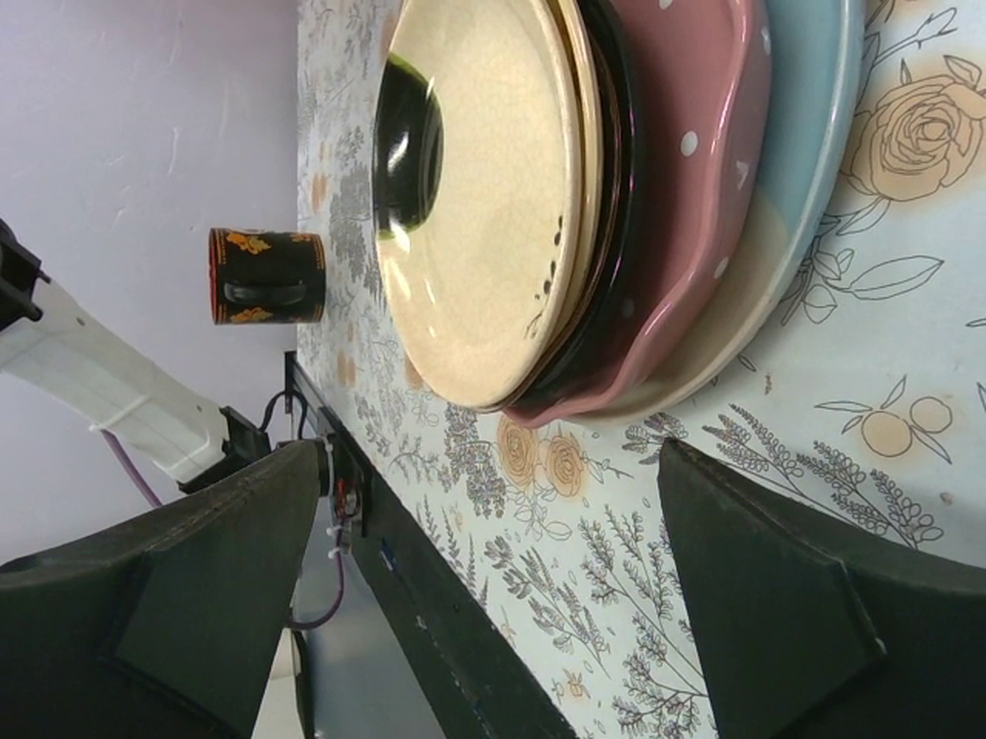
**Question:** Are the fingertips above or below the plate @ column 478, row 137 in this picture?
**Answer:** Below

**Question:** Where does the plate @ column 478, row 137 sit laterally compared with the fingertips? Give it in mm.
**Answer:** Left: 5 mm

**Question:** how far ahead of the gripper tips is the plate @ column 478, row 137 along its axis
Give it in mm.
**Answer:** Roughly 123 mm

